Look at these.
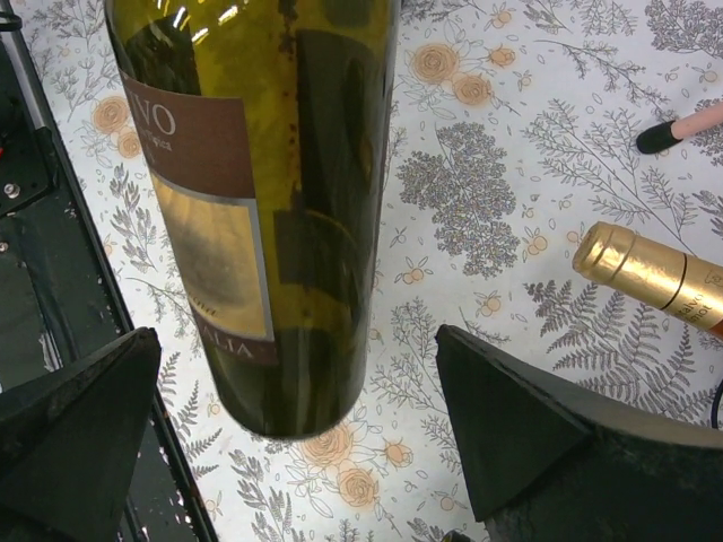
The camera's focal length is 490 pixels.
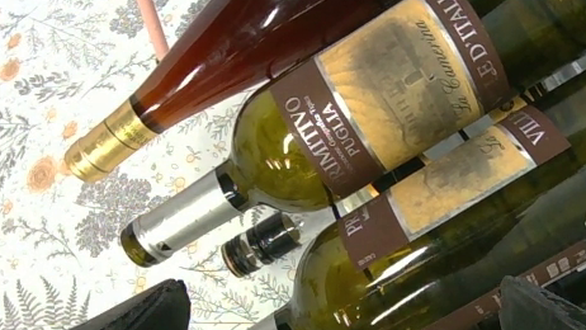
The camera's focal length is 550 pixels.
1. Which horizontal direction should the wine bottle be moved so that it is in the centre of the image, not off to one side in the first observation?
left
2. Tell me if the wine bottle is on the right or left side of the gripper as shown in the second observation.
right
